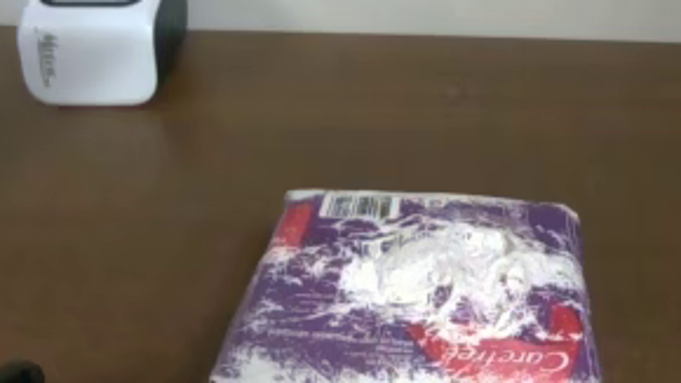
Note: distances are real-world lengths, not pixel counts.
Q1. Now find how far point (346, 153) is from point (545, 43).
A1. 22.9 centimetres

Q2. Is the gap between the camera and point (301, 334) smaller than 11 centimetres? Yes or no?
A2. no

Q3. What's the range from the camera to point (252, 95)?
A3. 54.6 centimetres

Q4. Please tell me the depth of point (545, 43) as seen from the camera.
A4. 60.2 centimetres

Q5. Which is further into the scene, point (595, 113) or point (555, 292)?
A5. point (595, 113)

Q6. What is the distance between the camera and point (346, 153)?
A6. 47.3 centimetres

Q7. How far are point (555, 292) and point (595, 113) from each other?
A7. 26.3 centimetres

